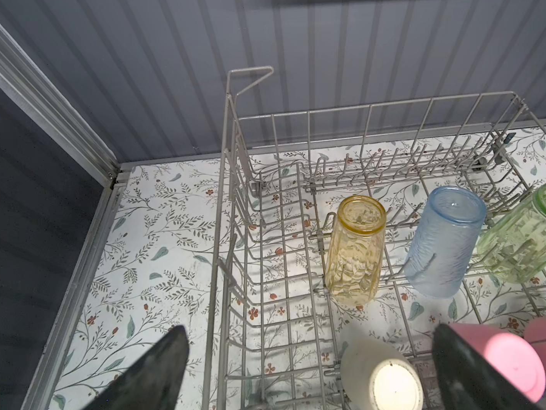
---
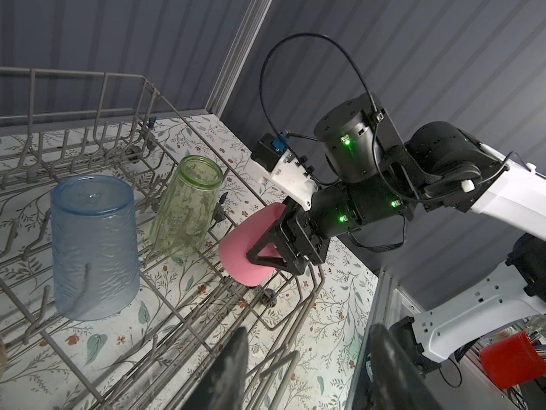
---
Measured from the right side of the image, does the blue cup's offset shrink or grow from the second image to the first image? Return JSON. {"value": "shrink"}
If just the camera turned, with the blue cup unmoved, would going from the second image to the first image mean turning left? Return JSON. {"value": "yes"}
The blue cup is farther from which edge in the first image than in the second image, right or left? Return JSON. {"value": "left"}
